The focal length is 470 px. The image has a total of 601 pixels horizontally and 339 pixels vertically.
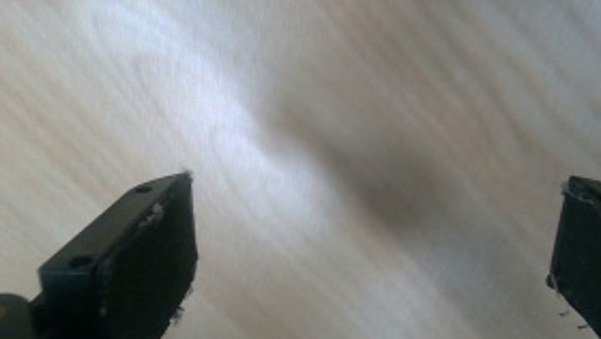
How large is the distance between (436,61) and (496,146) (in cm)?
3.0

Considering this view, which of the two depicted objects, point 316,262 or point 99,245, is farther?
point 316,262

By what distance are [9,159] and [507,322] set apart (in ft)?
0.552

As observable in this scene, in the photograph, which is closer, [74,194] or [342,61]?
[342,61]

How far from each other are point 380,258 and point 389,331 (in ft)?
0.090

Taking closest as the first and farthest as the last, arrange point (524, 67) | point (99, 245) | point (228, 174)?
point (99, 245) → point (524, 67) → point (228, 174)

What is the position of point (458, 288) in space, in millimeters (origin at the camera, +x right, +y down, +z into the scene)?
(50, 38, 145)

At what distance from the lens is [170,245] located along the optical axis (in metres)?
0.088

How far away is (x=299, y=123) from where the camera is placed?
136 mm

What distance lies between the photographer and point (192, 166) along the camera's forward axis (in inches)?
5.71

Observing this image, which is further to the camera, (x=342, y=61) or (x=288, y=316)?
(x=288, y=316)

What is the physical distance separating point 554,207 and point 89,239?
0.406 ft

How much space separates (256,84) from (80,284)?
83 mm

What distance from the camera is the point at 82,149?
0.148m

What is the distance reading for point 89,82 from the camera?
0.142 meters

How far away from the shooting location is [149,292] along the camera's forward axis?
78mm

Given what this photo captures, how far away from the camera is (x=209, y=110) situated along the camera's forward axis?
0.455ft

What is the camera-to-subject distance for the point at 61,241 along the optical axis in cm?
16.0

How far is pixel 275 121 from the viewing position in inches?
5.40

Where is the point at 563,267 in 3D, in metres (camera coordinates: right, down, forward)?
(0.054, 0.020, 0.092)

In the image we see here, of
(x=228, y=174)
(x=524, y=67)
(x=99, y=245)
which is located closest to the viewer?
(x=99, y=245)

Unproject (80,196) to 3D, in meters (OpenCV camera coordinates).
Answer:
(-0.070, 0.009, 0.154)

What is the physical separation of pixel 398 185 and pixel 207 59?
6.6 cm
